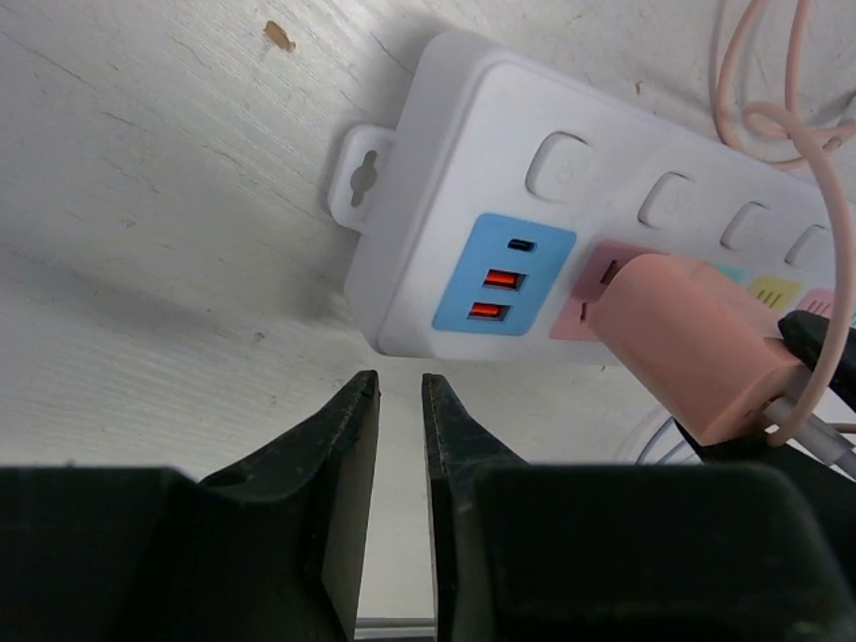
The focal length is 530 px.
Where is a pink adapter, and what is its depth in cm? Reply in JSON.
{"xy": [702, 344], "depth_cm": 11.9}
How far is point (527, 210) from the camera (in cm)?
12.7
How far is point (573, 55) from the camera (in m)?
0.142
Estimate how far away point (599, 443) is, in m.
0.279
